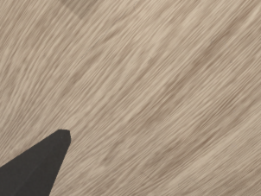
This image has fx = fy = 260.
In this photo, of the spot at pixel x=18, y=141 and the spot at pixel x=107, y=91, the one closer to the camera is the spot at pixel x=107, y=91.
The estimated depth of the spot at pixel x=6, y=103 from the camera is 27.9 centimeters.
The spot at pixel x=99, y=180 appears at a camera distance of 31.4 centimeters.
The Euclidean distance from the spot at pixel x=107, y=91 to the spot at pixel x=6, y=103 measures 12.3 centimeters.
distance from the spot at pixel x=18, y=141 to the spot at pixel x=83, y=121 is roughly 9.6 centimeters
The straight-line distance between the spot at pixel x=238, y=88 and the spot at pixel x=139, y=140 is 11.7 centimeters.
